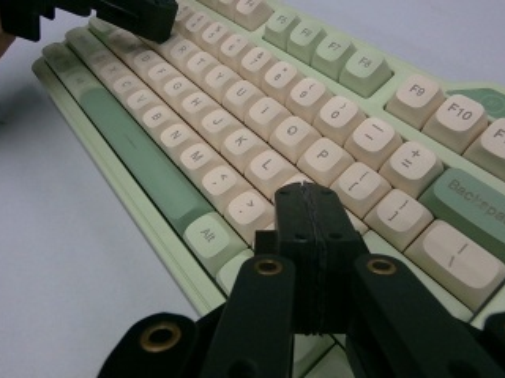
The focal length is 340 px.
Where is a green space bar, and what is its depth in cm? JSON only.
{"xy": [174, 194], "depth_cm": 14.9}
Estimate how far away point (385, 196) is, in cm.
12.7
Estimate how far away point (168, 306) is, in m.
0.152
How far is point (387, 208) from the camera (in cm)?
12.4
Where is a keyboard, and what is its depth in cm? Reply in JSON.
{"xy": [224, 114], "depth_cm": 16.6}
